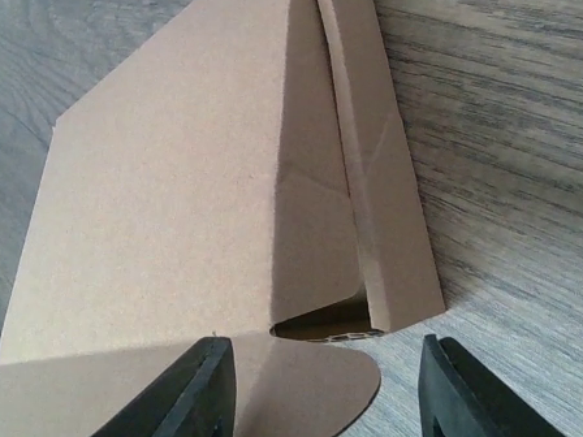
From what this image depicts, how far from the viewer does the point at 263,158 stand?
131 mm

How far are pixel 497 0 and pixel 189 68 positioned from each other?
105mm

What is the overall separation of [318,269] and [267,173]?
27mm

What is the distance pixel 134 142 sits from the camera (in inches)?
7.76

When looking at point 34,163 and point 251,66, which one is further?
point 34,163

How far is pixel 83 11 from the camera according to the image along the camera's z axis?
1.111 feet

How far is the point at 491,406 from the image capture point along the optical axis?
0.07 meters

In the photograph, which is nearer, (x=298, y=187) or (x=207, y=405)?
(x=207, y=405)

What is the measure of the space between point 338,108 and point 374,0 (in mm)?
59

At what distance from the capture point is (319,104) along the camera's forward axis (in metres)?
0.14

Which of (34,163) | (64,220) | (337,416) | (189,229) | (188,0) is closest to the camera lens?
(337,416)

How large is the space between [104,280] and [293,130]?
0.09 m

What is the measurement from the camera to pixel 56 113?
36.9 centimetres

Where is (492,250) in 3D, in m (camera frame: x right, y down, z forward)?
(0.060, 0.009, 0.149)

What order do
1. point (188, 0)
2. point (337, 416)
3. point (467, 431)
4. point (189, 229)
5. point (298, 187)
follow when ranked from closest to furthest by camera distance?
point (467, 431) → point (337, 416) → point (298, 187) → point (189, 229) → point (188, 0)

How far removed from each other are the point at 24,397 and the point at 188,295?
0.306 feet

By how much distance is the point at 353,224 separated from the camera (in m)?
0.14

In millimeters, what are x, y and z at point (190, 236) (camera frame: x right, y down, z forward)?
(-28, 5, 147)

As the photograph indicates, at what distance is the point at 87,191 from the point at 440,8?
0.16 meters

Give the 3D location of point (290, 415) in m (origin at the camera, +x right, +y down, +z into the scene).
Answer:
(0.000, 0.037, 0.098)

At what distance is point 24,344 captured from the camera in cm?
22.6

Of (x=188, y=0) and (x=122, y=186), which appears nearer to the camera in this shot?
(x=122, y=186)

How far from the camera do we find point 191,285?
13.9 cm
